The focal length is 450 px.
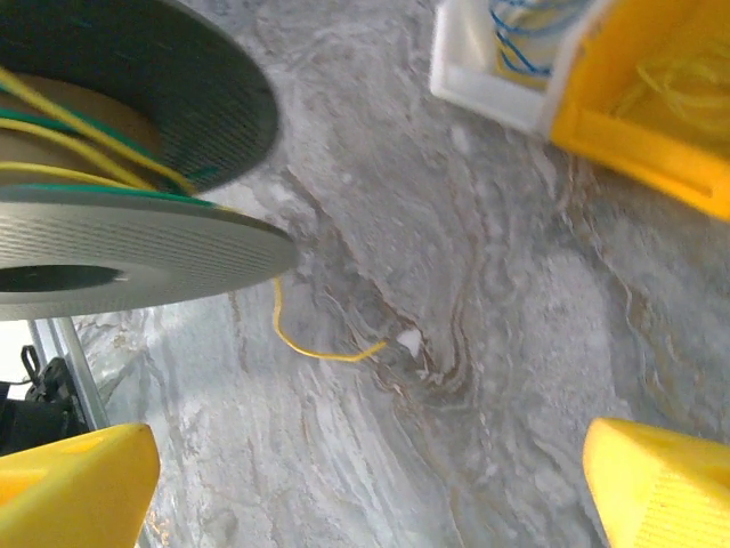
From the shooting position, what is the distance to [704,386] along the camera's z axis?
0.804ft

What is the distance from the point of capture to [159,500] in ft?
1.33

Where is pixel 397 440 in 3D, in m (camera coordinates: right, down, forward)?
(0.022, 0.119, 0.319)

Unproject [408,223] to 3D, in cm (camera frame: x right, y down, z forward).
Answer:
(3.6, -4.4, 38.0)

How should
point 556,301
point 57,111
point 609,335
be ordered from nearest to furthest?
point 57,111, point 609,335, point 556,301

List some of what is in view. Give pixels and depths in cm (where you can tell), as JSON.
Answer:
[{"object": "yellow wire", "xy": [310, 353]}, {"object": "table", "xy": [525, 378], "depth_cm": 29.2}, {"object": "spool", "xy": [127, 240], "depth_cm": 13.3}]

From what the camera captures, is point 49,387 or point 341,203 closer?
point 341,203

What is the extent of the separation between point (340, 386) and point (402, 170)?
197mm

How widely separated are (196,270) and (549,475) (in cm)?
23.3

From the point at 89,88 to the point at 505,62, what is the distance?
30.5cm

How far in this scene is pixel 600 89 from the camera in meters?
0.30

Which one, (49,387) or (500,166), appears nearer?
(500,166)

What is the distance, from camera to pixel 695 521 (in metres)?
0.07

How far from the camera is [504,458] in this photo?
0.922 feet

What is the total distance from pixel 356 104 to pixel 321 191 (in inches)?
4.04

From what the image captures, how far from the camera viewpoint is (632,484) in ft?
0.26

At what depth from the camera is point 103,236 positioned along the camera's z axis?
128mm

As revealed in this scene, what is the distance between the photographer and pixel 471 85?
1.140ft
